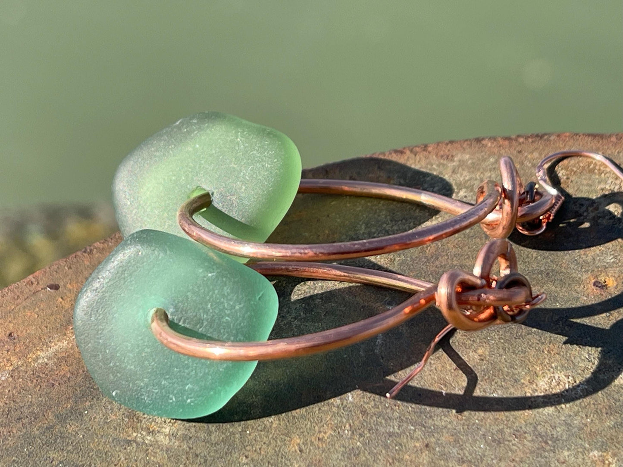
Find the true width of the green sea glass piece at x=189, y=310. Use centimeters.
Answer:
I'd put it at 2.0 cm.
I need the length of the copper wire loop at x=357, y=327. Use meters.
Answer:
Looks like 0.036 m.
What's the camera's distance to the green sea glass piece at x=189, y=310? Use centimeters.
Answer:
It's about 9.3 cm away.
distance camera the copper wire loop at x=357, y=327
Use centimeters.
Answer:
Approximately 8.8 cm.
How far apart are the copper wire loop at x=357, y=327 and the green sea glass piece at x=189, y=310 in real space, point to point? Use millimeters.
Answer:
approx 17 mm
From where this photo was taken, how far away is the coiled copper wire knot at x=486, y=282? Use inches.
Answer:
About 3.6 in from the camera.
